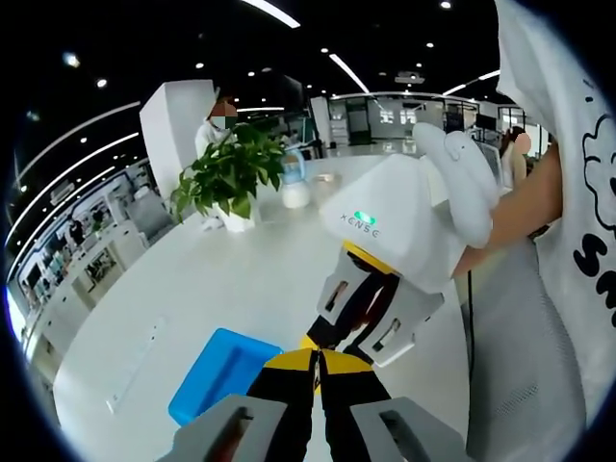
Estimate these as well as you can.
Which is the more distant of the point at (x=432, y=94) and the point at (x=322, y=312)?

My answer is the point at (x=432, y=94).

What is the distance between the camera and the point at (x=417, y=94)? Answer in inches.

Maybe 140.9 inches.

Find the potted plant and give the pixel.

(x=232, y=173)

